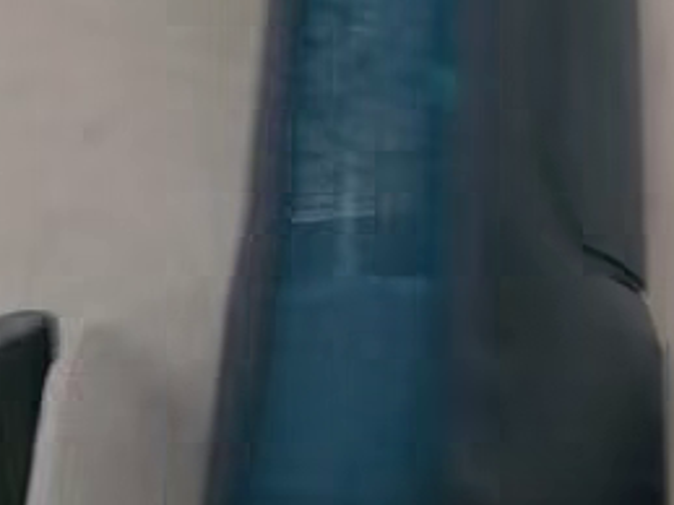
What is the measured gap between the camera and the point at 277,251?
8.4 cm

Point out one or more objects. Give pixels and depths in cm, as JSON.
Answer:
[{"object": "electric screwdriver", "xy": [435, 212], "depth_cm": 7.9}]

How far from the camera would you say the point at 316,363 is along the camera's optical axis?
0.259ft

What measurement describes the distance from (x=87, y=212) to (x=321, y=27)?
0.041m

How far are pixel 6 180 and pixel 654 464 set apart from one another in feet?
0.252

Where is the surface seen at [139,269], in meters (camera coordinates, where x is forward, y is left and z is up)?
(0.113, 0.022, -0.002)

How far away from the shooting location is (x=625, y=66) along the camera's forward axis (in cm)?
9.3

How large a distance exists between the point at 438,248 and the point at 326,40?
0.022m

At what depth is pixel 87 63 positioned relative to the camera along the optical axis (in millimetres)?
121

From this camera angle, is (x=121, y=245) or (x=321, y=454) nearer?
(x=321, y=454)

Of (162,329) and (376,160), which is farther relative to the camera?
(162,329)

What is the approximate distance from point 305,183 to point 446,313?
0.017m

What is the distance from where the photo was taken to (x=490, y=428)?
7.6cm

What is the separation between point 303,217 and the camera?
0.273 feet

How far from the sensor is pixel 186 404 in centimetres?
10.8

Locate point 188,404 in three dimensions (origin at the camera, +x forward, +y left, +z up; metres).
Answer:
(0.108, 0.016, -0.016)

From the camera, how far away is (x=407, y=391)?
75 millimetres
